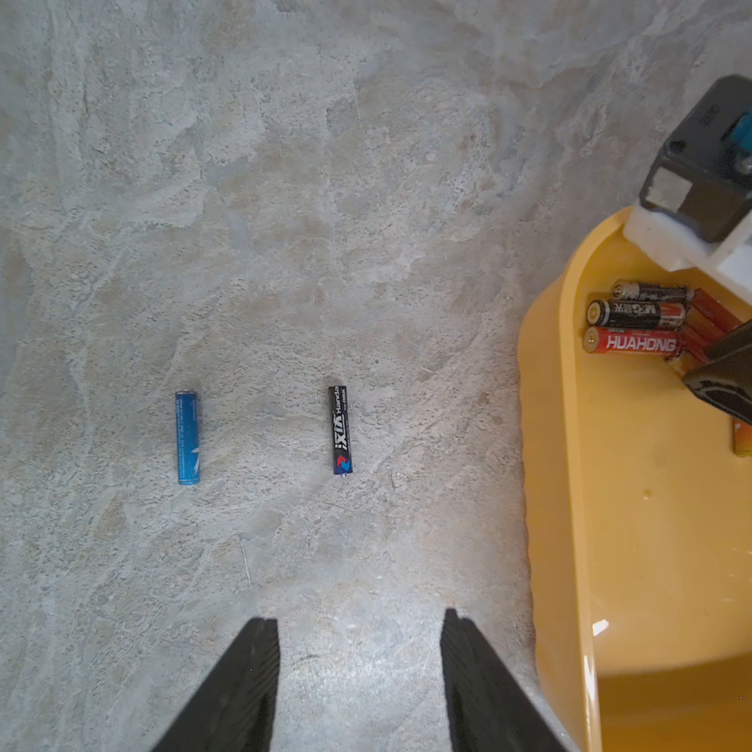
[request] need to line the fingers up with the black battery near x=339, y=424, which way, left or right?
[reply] The answer is left.
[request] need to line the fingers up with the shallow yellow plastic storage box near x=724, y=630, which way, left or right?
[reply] The answer is right.
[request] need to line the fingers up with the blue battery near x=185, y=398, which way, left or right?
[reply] The answer is left.
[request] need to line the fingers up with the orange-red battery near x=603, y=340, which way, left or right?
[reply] The answer is right.
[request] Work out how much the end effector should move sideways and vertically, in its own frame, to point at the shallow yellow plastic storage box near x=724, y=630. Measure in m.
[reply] Go 0.194 m right and 0.123 m down.
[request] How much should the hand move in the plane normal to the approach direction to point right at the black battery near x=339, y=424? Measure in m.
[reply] Move 0.013 m left and 0.021 m down.
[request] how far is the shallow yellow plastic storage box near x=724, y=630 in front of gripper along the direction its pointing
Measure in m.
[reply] 0.085 m forward.
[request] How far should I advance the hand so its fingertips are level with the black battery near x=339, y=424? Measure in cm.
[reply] About 11.7 cm, forward only.
